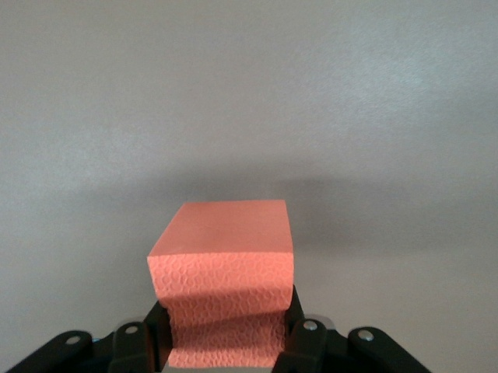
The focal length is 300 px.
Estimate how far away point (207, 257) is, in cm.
11.6
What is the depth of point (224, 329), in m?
0.126
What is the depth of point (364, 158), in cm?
23.7
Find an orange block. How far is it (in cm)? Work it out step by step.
Pixel: (220, 260)
Opposite edges: (153, 284), (293, 283)
Size in the image = √((293 − 153)² + (284 − 283)²) = 140 px
Actual size ≈ 5.6 cm
Distance from the camera = focal length × actual size / size in the image = 300 × 5.6 / 140 = 12.0 cm
